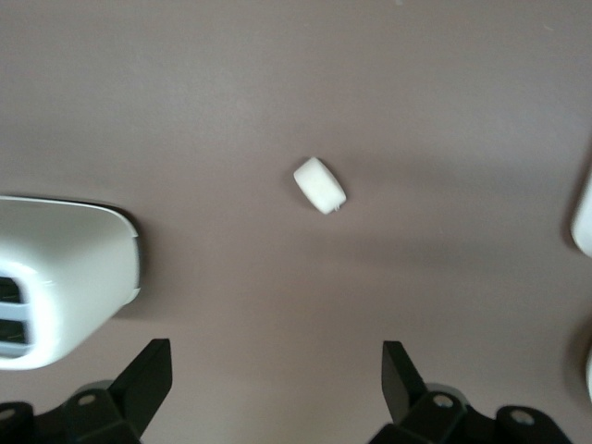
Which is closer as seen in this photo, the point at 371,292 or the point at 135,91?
the point at 135,91

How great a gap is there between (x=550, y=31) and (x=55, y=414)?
519 mm

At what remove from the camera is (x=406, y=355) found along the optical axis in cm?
13.0

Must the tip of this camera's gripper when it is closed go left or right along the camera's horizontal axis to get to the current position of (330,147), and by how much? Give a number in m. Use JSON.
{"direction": "right", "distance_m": 0.048}

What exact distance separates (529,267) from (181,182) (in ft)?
1.472

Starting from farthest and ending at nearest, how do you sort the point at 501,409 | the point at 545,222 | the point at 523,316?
the point at 523,316 → the point at 545,222 → the point at 501,409

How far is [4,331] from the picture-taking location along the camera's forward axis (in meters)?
0.335

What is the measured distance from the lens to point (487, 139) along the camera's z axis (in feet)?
1.361

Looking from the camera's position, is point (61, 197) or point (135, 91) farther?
point (61, 197)

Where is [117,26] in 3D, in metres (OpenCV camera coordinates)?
(-0.203, -0.223, 0.397)

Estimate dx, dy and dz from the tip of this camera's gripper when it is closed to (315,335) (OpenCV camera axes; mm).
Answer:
(33, 85, 318)

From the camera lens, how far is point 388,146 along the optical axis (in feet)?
1.380

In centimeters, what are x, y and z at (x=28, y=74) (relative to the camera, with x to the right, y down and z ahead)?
(-31.3, -17.5, 41.2)

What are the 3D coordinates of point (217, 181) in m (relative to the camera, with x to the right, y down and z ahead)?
(-0.099, -0.054, 0.436)

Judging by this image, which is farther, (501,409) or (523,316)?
(523,316)

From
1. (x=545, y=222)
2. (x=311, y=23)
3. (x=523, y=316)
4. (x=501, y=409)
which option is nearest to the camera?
(x=501, y=409)

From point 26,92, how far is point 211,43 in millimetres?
227

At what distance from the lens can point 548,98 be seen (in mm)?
403

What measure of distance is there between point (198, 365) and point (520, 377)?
445mm

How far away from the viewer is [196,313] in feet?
1.573

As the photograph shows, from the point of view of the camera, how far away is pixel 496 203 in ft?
1.421

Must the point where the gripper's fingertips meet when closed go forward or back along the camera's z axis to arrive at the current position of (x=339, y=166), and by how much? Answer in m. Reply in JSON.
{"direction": "forward", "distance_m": 0.264}

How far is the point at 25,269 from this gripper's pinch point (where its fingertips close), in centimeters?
25.5

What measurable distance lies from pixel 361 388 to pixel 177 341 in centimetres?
26.4

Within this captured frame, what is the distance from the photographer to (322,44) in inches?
15.58

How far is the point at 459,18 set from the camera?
15.18 inches

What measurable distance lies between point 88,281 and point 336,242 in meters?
0.274
